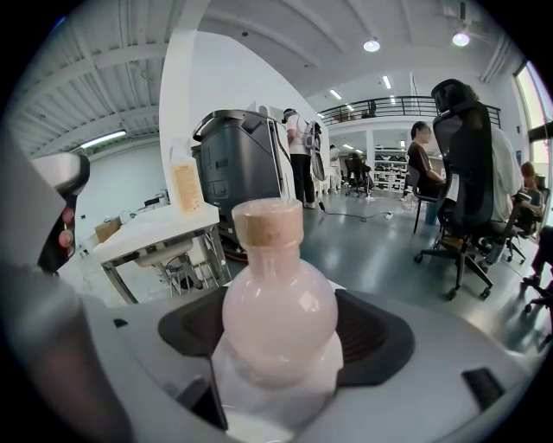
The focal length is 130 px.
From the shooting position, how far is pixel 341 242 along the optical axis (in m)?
1.125

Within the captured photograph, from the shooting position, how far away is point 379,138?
4.062 m

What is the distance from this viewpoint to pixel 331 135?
506.1cm

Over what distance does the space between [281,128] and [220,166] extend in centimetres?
59.2

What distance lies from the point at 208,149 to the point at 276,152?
0.498 metres

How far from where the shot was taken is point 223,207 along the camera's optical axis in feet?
2.844

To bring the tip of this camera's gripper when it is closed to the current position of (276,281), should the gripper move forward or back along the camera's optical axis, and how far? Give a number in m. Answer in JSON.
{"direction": "back", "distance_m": 0.040}

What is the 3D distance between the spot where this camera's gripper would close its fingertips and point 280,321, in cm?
4.8

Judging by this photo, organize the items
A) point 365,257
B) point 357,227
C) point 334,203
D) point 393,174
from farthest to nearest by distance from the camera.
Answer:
point 393,174 > point 334,203 > point 357,227 > point 365,257

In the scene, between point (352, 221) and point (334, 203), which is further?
point (334, 203)

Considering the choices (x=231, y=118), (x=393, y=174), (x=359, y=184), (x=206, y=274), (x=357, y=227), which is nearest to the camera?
(x=231, y=118)

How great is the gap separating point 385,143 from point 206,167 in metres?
6.701

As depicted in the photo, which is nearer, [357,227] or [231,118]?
[231,118]

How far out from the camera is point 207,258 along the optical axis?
1.050m

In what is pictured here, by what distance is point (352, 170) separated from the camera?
3123mm

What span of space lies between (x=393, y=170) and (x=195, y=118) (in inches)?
250.02

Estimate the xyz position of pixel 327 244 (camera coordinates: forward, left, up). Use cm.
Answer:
(111.7, -42.1, -17.9)

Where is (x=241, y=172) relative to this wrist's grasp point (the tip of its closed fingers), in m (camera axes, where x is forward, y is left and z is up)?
(0.639, 0.225, 0.367)

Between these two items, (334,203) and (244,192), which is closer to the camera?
(244,192)

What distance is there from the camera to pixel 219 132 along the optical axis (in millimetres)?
687

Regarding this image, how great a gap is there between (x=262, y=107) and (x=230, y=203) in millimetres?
2088

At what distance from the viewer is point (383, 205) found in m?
2.368

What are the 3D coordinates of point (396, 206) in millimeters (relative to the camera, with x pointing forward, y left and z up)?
(2270, -2527, 390)

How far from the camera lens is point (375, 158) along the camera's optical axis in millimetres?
4421

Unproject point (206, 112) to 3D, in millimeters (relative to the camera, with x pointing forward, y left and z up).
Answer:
(1383, 1037, 1588)

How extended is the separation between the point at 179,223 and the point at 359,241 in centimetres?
132.2

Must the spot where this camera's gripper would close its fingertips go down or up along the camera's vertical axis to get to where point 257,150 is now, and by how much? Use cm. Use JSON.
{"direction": "up", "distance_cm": 52.9}
